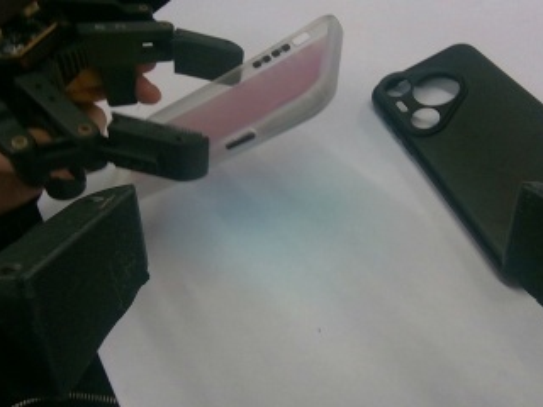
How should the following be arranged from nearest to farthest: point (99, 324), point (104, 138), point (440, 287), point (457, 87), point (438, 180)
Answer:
point (99, 324) → point (104, 138) → point (440, 287) → point (438, 180) → point (457, 87)

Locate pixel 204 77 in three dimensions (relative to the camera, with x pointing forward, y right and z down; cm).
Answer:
(21.8, -3.9, -7.4)

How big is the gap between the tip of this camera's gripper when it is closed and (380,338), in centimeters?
10.1

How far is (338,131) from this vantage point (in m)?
0.262

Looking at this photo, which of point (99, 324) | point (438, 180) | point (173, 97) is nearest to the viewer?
point (99, 324)

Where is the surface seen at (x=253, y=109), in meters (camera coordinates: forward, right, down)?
(0.169, -0.008, -0.043)

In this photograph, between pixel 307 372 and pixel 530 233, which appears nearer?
pixel 530 233

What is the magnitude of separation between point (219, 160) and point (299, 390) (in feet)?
0.397

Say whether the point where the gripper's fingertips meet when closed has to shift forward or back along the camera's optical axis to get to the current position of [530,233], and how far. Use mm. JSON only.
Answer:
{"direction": "back", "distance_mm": 36}

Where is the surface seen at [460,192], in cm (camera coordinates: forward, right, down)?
(19.4, 10.4, -0.6)

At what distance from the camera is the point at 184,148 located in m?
0.153

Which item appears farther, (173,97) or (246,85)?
(173,97)

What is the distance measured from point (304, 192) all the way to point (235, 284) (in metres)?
0.074

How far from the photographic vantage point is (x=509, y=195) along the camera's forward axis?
182 mm

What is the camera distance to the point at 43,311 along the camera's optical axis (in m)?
0.060

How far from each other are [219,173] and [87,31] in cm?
12.7

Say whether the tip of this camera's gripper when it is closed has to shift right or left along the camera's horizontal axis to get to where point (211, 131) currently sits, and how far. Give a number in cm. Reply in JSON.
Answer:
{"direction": "left", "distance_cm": 4.6}

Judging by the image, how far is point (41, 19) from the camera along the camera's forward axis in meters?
0.186

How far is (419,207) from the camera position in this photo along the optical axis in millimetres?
208

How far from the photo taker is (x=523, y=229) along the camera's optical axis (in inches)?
3.04

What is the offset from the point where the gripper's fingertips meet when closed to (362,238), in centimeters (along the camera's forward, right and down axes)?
(10.2, 3.6, 1.4)

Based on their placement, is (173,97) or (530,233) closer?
(530,233)

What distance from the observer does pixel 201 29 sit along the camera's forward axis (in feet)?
1.368

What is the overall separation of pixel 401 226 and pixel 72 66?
7.63 inches

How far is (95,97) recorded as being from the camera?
229mm

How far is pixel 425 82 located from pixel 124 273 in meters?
0.235
